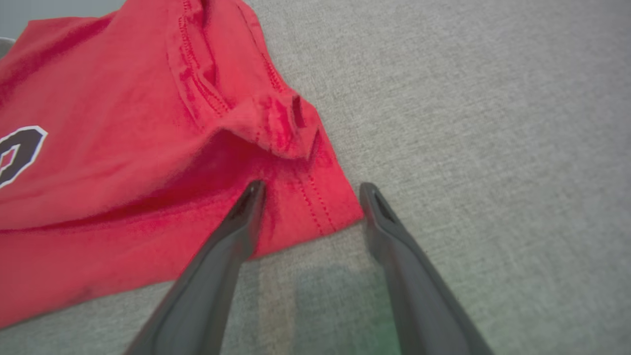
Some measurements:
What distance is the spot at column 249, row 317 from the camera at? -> 8.6 centimetres.
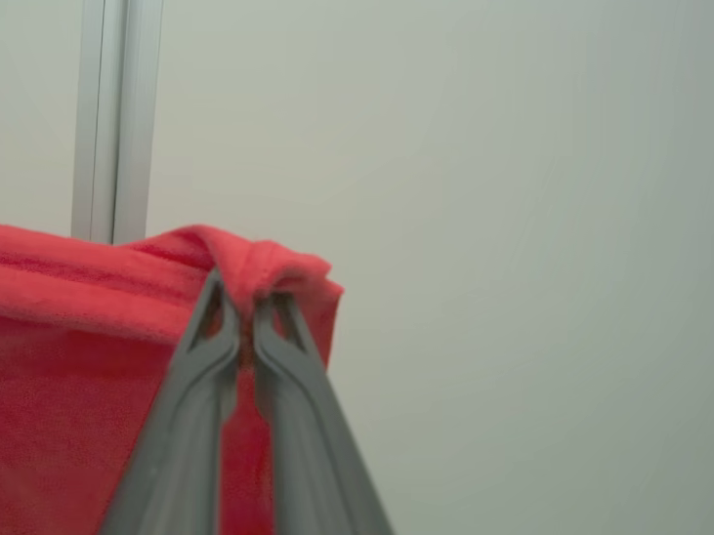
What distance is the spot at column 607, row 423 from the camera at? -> 50.3 centimetres.
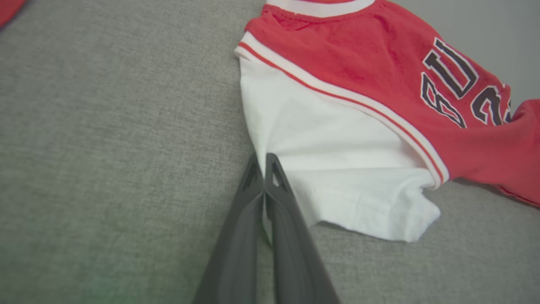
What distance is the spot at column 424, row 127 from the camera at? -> 14.3 centimetres.
